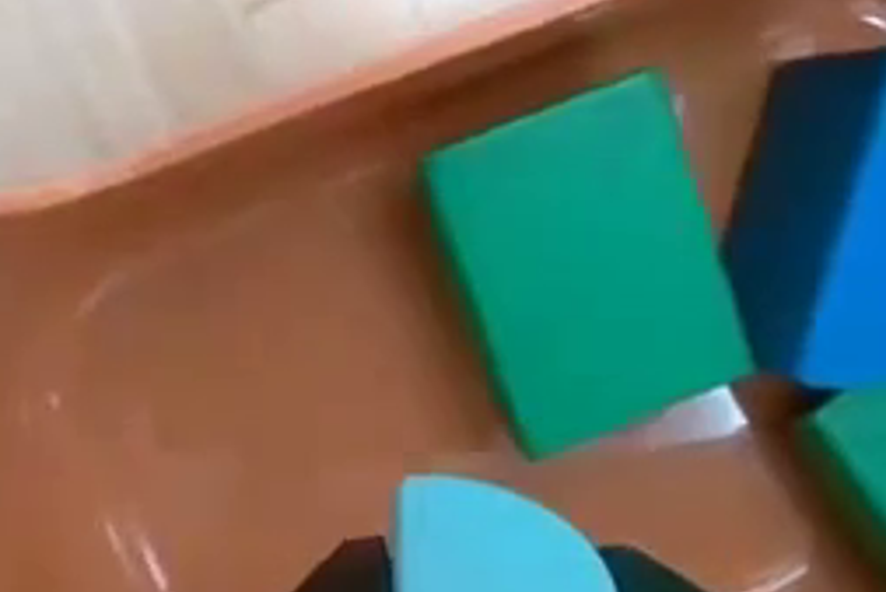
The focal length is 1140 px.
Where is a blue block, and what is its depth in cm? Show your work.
Pixel: (877, 211)
Opposite edges: (871, 50), (871, 383)
Span in the image = 383 − 50 = 333 px
Actual span ≈ 3.8 cm
Depth = focal length × actual span ÷ span in the image = 1140 × 3.8 ÷ 333 = 13.0 cm
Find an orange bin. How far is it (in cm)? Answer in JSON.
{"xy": [131, 380], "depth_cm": 15.2}
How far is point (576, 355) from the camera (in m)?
0.14
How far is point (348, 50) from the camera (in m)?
0.15
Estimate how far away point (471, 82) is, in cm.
14.4
